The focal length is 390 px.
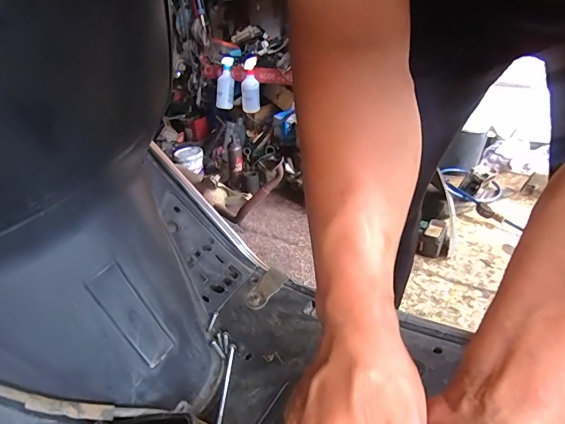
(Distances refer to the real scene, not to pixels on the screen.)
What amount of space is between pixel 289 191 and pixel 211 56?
0.702m

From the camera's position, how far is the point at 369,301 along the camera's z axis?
24.7cm

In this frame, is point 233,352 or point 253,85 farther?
point 253,85

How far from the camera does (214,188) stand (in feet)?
4.362

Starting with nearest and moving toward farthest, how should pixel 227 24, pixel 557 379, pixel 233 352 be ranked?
pixel 557 379
pixel 233 352
pixel 227 24

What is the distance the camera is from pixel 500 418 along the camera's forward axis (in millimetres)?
208

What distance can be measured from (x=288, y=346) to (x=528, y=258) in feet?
1.065

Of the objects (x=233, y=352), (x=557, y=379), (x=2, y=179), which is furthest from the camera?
(x=233, y=352)

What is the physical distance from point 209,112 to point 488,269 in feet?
4.401

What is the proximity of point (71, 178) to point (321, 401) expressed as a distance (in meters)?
0.251

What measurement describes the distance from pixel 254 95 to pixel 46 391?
137.9 cm

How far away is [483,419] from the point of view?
0.696 ft

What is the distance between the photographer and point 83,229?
1.165ft

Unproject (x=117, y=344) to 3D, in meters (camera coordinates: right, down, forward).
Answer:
(-0.164, 0.132, 0.388)

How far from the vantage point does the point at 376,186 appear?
0.270 m

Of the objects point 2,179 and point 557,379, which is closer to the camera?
point 557,379

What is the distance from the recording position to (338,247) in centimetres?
26.1

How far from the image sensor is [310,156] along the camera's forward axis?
288 millimetres

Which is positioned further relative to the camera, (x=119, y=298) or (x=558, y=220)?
(x=119, y=298)

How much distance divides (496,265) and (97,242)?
1.045 metres

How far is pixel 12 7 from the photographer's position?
0.219 meters

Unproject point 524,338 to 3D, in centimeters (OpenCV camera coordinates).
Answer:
(13.8, 7.2, 22.3)

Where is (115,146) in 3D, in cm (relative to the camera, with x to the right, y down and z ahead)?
(-14.9, -5.8, 34.8)
